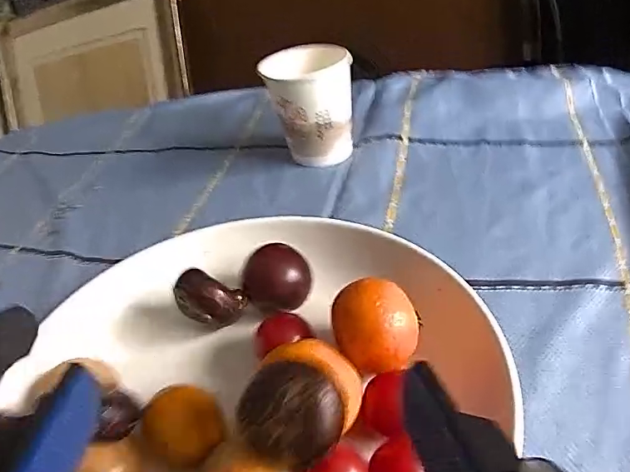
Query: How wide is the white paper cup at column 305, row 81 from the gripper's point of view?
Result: approximately 6.2 cm
